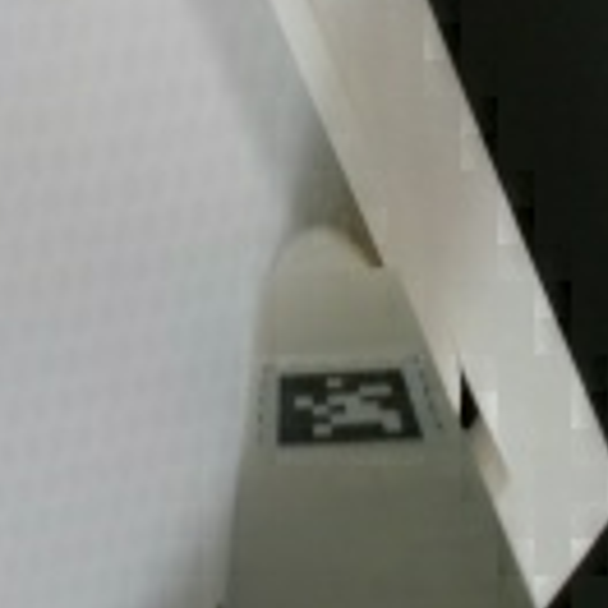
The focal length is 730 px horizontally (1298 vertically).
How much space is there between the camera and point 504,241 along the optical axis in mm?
165

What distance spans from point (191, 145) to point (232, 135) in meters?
0.01

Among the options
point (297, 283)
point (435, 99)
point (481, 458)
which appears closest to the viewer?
point (297, 283)

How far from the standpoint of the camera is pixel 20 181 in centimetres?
18.6

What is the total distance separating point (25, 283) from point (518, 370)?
4.86 inches

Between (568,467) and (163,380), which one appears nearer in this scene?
(568,467)

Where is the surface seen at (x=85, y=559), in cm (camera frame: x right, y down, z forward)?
(-5.9, 3.9, 19.7)

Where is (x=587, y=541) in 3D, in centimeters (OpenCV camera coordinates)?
(6.8, 3.2, 17.3)

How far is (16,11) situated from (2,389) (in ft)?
0.18

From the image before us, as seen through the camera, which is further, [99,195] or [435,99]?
[99,195]

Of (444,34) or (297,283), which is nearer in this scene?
(297,283)

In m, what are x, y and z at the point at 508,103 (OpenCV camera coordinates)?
(0.053, -0.029, 0.186)

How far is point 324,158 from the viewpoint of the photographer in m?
0.19

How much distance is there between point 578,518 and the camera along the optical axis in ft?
0.57

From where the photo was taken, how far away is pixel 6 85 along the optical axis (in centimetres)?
18.3

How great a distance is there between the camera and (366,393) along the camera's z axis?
105mm

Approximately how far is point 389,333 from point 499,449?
0.209 feet

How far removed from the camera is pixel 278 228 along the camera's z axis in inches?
7.40

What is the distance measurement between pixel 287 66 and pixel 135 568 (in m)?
0.09

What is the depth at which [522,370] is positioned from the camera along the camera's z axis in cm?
16.8

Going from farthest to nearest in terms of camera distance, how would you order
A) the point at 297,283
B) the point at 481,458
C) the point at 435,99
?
the point at 481,458 > the point at 435,99 > the point at 297,283

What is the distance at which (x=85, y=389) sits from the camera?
0.630 ft
